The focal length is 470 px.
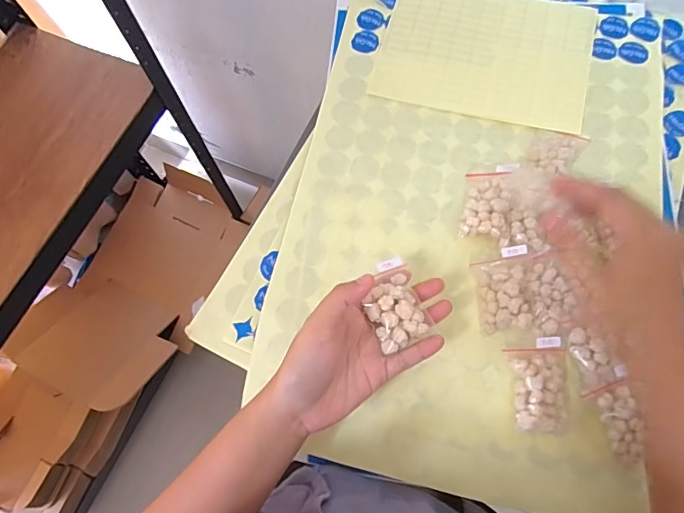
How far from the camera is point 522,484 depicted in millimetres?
343

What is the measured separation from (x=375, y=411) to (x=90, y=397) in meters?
1.031

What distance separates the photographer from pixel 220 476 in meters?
0.293

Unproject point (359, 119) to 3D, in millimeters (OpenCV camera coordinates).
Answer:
(17, -135, 465)

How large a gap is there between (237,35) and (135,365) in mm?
814

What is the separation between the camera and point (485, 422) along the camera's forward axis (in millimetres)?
358

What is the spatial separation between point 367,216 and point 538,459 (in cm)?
23.6

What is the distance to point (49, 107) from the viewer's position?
0.769 meters

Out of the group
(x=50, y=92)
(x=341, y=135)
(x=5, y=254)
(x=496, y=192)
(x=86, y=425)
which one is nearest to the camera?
(x=496, y=192)

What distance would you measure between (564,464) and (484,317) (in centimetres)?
11.9

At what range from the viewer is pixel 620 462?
1.114 ft

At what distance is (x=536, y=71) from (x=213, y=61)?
0.705 m

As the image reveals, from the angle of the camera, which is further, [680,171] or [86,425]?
[86,425]

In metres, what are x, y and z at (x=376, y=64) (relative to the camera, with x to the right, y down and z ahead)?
(0.036, -0.199, 0.489)

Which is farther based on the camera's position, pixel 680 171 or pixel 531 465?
pixel 680 171

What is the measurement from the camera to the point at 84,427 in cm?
107.5

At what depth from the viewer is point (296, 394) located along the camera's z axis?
0.293m

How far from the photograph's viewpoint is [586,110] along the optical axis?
17.92 inches

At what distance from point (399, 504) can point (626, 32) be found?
19.88 inches

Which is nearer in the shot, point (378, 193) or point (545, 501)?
point (545, 501)

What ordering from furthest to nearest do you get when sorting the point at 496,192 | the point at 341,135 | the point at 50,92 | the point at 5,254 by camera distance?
the point at 50,92 → the point at 5,254 → the point at 341,135 → the point at 496,192

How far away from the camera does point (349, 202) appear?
43.3 centimetres

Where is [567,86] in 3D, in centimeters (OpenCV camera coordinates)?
(22.1, -16.7, 46.1)
